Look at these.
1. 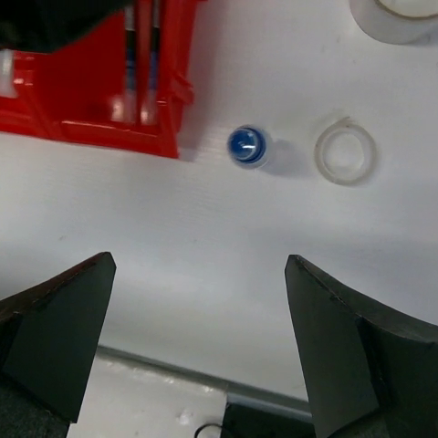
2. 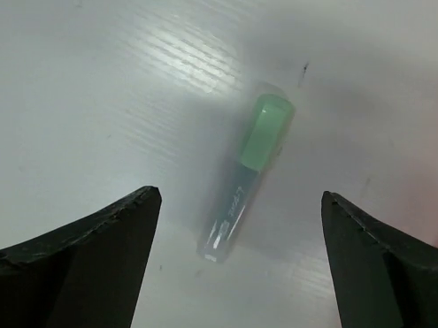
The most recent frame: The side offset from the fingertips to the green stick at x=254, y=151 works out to 0.7 cm to the right.
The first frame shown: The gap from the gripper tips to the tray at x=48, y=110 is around 22.6 cm.
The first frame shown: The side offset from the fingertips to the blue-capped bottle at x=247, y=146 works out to 2.6 cm to the right.
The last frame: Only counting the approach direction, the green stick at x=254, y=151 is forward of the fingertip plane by 6.6 cm.
